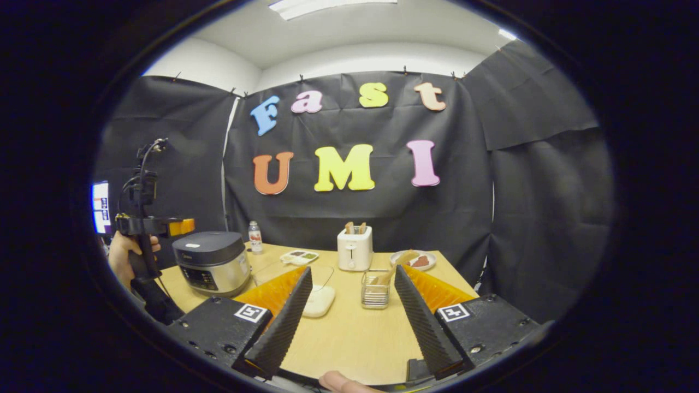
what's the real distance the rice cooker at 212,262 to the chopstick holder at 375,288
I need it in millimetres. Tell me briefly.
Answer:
About 446 millimetres apart.
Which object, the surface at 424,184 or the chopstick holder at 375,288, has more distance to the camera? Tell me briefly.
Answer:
Probably the surface at 424,184.
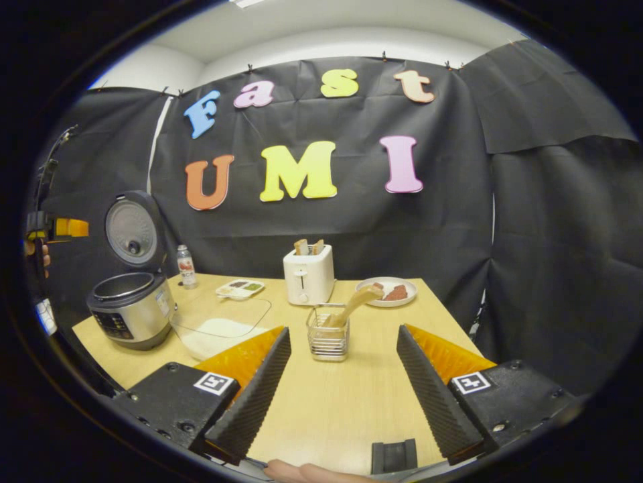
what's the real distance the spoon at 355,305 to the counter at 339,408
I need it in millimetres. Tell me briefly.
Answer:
About 203 millimetres apart.
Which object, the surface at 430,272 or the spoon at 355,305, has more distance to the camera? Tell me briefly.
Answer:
Probably the surface at 430,272.
